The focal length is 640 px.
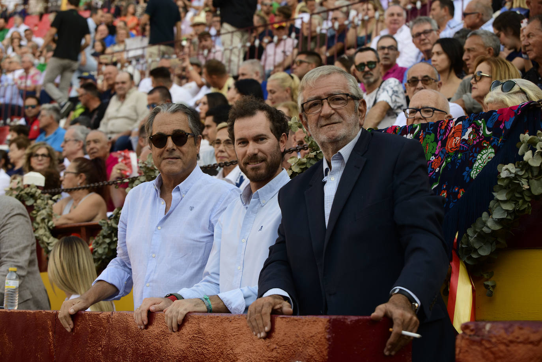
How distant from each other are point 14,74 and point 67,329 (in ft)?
51.7

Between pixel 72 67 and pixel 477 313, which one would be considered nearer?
pixel 477 313

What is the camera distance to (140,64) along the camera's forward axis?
50.2 feet

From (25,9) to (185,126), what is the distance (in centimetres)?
2118

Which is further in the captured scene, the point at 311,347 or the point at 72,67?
the point at 72,67

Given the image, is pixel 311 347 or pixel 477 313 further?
pixel 477 313

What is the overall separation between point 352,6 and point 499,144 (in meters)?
8.53

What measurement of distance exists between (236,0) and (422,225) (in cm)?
1108

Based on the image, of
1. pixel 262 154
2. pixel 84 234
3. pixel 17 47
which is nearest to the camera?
pixel 262 154

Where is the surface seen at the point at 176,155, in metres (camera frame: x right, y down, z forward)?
(-0.60, -0.16, 4.07)

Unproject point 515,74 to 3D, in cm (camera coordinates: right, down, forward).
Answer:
(208, -90, 540)

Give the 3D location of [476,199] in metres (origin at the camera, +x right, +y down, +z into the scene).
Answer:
(1.21, 0.11, 3.73)

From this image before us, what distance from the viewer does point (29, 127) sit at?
49.6ft

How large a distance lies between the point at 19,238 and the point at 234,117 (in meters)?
2.59

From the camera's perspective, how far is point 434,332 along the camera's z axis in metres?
2.56

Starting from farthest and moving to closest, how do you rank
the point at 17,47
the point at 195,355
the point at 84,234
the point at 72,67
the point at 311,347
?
the point at 17,47 → the point at 72,67 → the point at 84,234 → the point at 195,355 → the point at 311,347

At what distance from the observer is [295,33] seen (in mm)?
11859

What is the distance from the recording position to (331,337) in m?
2.19

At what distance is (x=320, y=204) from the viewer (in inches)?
111

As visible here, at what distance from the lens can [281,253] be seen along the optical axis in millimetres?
2967

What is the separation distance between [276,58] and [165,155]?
26.0 ft

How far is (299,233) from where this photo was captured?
285 cm

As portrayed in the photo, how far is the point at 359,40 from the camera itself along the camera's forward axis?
11008 millimetres
